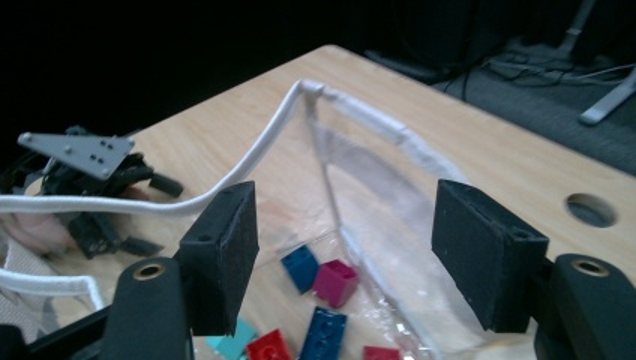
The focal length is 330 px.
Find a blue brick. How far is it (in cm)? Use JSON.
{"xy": [300, 266], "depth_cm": 31.6}
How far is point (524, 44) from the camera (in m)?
1.933
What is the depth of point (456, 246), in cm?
8.9
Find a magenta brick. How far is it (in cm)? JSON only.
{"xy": [335, 282], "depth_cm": 30.0}
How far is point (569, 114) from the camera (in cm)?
147.0
